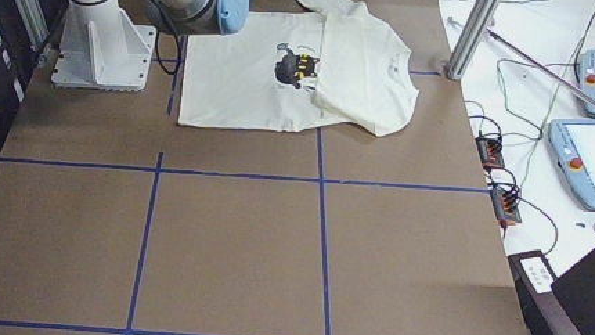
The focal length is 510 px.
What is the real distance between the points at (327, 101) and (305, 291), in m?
0.541
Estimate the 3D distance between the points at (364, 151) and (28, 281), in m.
0.848
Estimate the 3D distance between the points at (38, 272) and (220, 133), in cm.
55.2
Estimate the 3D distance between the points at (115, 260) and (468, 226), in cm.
79.5
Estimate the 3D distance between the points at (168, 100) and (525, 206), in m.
0.974
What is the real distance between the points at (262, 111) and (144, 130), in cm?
31.5
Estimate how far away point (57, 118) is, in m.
1.350
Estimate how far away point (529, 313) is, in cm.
109.4
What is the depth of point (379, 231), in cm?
115.6
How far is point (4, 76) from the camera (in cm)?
138.0
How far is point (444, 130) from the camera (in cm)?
132.5
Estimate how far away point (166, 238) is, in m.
1.144
